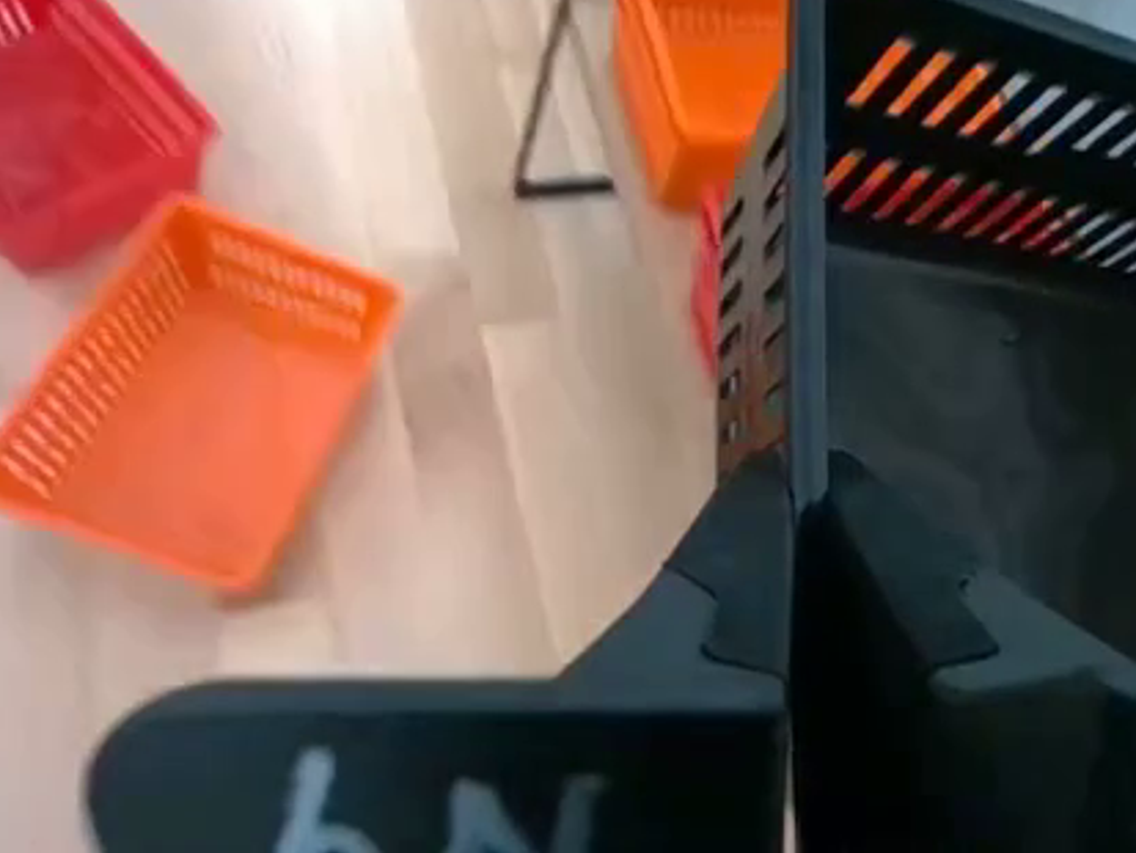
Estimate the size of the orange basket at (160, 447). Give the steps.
Physical span ≈ 15.5 cm
Opposite edges: (108, 543), (263, 233)
Span in the image = √((263 − 108)² + (543 − 233)²) = 347 px
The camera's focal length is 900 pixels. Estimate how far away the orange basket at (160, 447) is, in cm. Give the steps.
Depth = focal length × physical span ÷ span in the image = 900 × 15.5 ÷ 347 = 40.2 cm
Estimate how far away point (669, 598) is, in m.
0.071
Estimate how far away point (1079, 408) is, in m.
0.202
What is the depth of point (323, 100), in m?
0.526
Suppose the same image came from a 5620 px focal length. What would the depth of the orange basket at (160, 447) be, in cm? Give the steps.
Depth = focal length × physical span ÷ span in the image = 5620 × 15.5 ÷ 347 = 251.0 cm
